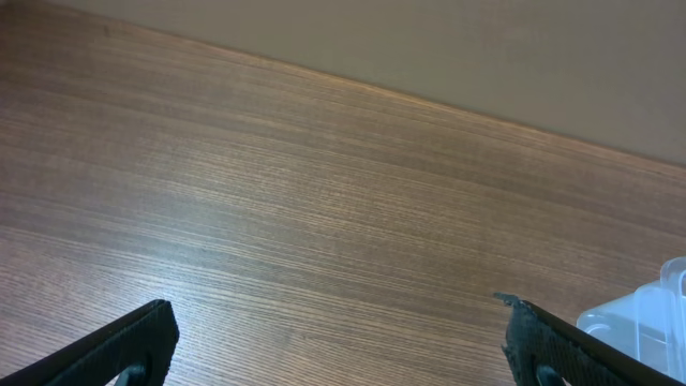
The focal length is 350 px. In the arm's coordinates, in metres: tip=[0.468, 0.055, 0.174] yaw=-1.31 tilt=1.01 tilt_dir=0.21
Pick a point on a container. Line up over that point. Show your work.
Container: pixel (637, 323)
Spot straight below the gripper: (321, 374)
Error right in the picture ≈ 0.246 m
Error up in the picture ≈ 0.036 m
Picture right, in the arm's axes = (cos(yaw), sin(yaw)) = (cos(-1.31), sin(-1.31)) = (0.258, -0.966)
Picture up, in the arm's axes = (-sin(yaw), cos(yaw)) = (0.966, 0.258)
Move = error right × picture right + error up × picture up = 0.246 × (0.258, -0.966) + 0.036 × (0.966, 0.258) = (0.098, -0.228) m
New position = tip + move = (0.468, 0.055) + (0.098, -0.228) = (0.566, -0.173) m
Distance to move = √(0.098² + (-0.228)²) = 0.248 m
Lined up to begin with (within 0.02 m)? 0.248 ≥ 0.02, so no
